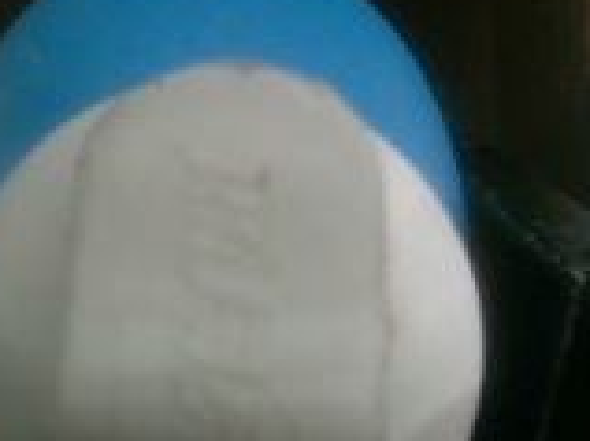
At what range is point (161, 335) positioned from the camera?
6.5 centimetres

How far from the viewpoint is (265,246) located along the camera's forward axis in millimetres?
68

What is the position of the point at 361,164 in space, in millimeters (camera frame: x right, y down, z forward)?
(5, -5, 72)

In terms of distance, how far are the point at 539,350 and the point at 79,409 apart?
0.044m

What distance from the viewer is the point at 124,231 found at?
6.6 cm

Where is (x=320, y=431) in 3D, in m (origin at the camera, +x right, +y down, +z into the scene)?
(0.002, 0.017, 0.067)

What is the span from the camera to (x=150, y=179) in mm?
67

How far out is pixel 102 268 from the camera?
65mm

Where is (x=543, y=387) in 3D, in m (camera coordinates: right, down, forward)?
(0.022, 0.015, 0.085)

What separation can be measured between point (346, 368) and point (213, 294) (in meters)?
0.012

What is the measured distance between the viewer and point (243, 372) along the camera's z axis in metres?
0.065

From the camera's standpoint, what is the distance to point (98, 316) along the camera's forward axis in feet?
0.210

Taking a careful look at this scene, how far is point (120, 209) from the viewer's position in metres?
0.066

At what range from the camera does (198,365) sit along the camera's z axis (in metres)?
0.065

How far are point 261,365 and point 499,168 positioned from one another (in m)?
0.042
